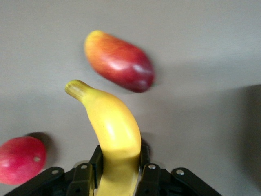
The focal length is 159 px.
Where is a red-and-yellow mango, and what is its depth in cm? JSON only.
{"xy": [118, 61], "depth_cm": 21.6}
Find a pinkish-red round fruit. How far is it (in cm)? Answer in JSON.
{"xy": [20, 159], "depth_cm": 24.2}
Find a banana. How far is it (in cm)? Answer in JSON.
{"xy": [110, 122], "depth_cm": 13.7}
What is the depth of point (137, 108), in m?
0.28
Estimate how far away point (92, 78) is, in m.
0.28
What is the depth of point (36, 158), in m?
0.26
